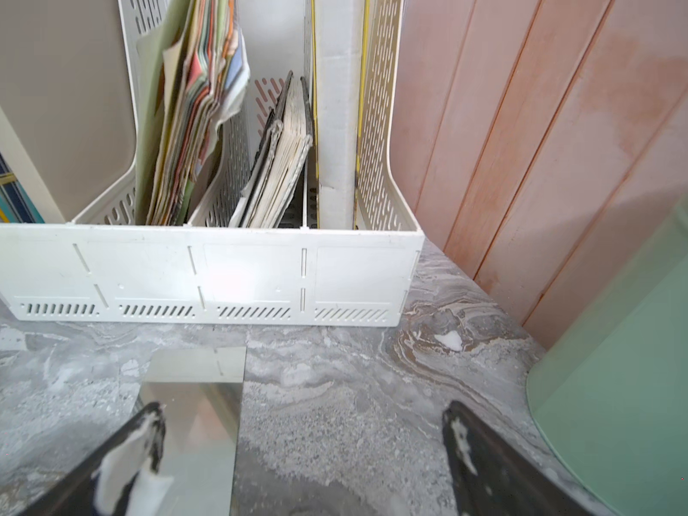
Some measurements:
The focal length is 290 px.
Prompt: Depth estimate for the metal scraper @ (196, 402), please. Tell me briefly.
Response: Estimated at 194 mm.

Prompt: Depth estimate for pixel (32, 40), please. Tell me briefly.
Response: Estimated at 156 mm.

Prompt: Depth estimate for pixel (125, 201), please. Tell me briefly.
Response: Estimated at 234 mm.

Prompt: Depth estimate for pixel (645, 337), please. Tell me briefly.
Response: Estimated at 164 mm.

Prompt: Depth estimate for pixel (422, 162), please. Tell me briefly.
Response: Estimated at 412 mm.

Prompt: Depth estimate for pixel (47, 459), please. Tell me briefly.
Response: Estimated at 152 mm.

